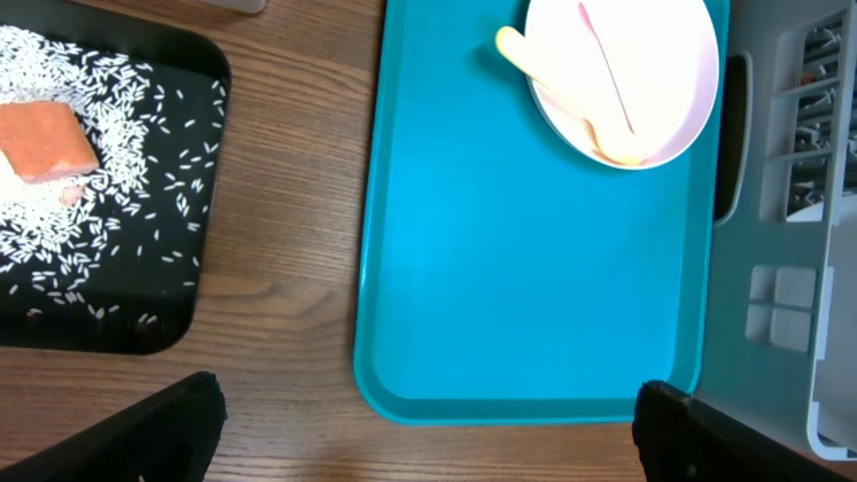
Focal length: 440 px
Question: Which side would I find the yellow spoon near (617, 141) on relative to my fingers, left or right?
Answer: right

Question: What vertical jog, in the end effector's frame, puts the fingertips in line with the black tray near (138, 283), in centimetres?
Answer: 7.1 down

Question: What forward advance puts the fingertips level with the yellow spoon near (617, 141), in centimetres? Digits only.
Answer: 29.2

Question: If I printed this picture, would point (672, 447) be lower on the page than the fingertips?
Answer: yes

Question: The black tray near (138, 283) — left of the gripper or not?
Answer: yes

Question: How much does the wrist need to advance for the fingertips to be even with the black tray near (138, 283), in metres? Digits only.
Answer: 0.162

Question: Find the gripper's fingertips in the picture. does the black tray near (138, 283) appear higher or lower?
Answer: higher

